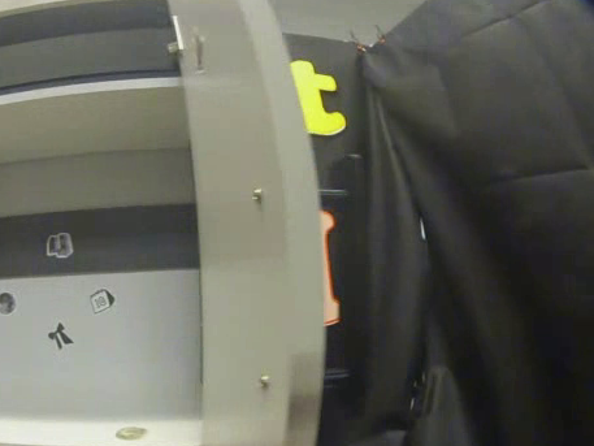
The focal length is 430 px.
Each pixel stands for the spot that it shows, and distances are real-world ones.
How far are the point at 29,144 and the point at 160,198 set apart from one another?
0.252 m

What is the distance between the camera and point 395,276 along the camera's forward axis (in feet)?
3.650

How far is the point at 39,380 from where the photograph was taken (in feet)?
1.932

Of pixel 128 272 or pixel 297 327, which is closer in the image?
pixel 297 327

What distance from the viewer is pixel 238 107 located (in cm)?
23.4

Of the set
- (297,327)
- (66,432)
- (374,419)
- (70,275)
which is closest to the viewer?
(297,327)

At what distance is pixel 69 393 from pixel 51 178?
0.443 metres

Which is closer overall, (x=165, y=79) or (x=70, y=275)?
(x=165, y=79)

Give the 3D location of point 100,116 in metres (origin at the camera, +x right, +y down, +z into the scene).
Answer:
(-0.250, -0.178, 0.518)

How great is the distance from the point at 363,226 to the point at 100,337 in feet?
2.541

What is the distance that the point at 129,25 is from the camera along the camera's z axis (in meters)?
0.552

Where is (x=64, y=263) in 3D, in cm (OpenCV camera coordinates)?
(-40.7, 7.3, 64.7)

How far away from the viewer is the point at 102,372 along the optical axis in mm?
634

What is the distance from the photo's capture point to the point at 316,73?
4.020 feet

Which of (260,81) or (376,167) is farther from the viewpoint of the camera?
(376,167)

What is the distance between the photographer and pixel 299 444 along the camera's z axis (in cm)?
16.2

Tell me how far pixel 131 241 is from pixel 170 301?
0.140m

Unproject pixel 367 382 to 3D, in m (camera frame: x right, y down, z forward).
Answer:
(0.220, 0.454, 1.053)

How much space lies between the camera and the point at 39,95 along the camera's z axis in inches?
16.51

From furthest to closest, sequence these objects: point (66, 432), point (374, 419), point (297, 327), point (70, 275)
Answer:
point (374, 419)
point (70, 275)
point (66, 432)
point (297, 327)

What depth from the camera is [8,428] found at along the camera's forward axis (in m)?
0.356

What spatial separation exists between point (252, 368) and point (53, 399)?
47.9 cm

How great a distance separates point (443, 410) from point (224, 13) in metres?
1.065
